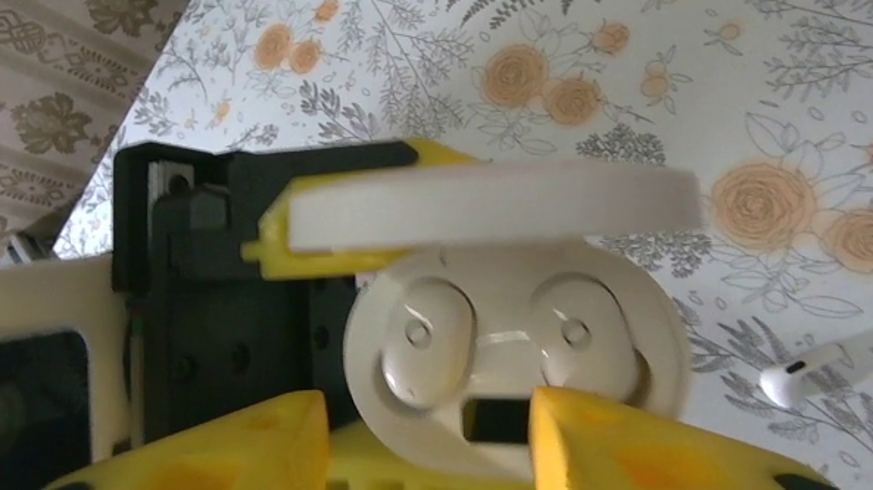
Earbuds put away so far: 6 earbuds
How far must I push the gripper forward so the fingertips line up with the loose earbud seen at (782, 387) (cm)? 10 centimetres
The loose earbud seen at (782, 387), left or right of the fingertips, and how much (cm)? Right 14 centimetres
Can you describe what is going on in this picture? A yellow and black gripper is close to a rounded, off-white case with its lid open. Below is a white surface printed with orange flowers and grey leaves. A small white object with a stem lies off to the right, and part of a pale device with a dark screen shows on the left.
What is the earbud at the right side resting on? It is resting on the white surface with the floral print.
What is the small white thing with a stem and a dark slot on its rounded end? A wireless earbud
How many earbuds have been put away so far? So far, 6 earbuds have been put away.
